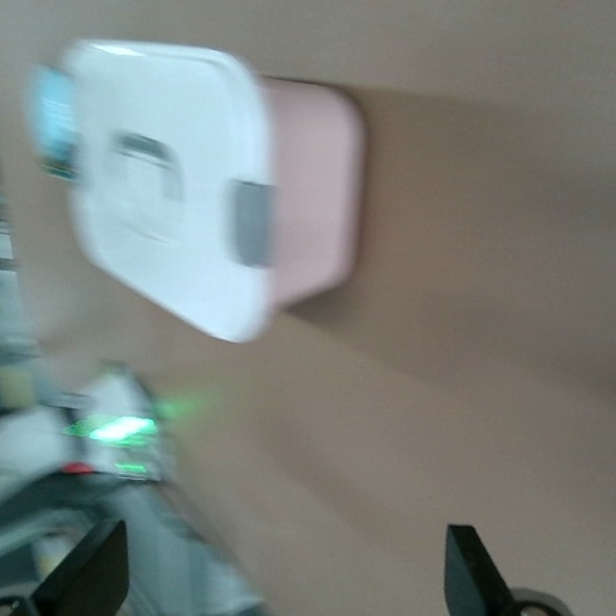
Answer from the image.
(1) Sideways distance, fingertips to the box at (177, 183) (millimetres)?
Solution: left: 111mm
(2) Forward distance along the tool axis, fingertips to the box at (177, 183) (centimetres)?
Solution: 30.7cm
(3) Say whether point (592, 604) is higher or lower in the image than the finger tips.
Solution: lower
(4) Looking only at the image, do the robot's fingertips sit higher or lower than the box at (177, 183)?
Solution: lower
